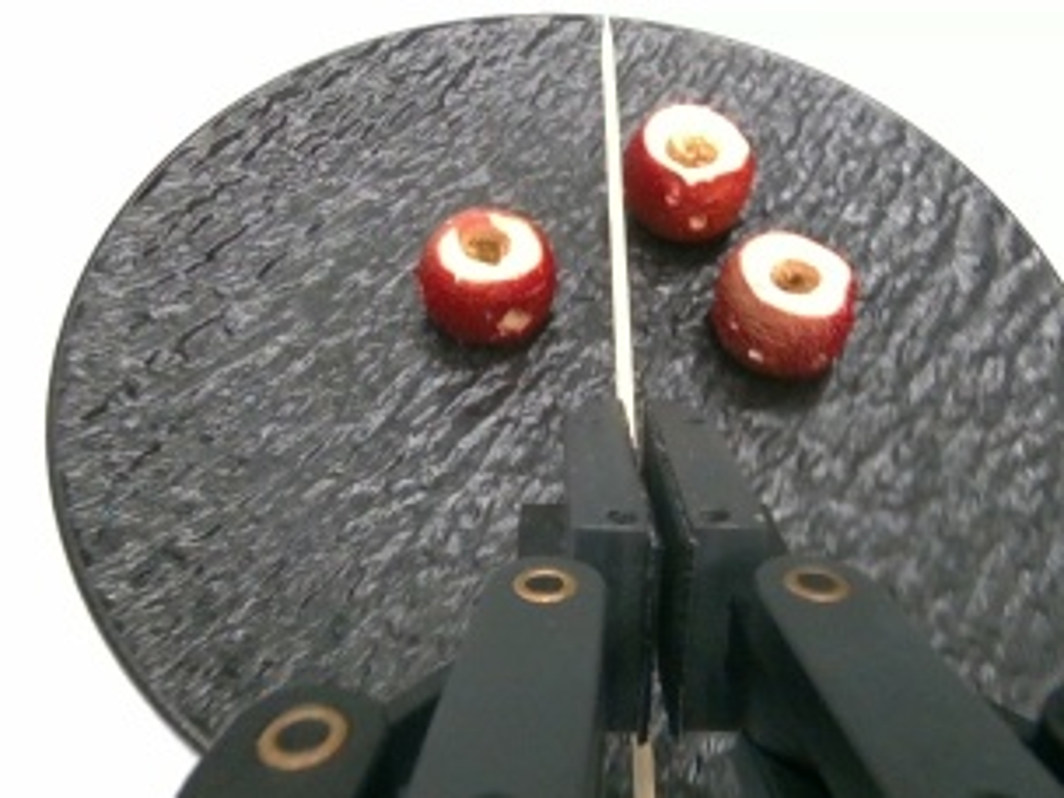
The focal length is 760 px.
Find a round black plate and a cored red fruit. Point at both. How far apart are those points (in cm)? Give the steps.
Round black plate: at (302, 453), depth ≈ 14.2 cm
Cored red fruit: at (782, 313), depth ≈ 14.9 cm
Offset across the image ≈ 9.6 cm
Depth offset = 14.9 − 14.2 = 0.7 cm
Straight-line distance = √(offset across the image² + depth offset²) = √(9.6² + 0.7²) = 9.6 cm
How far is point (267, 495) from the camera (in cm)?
13.6
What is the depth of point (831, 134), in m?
0.20
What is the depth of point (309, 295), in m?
0.16
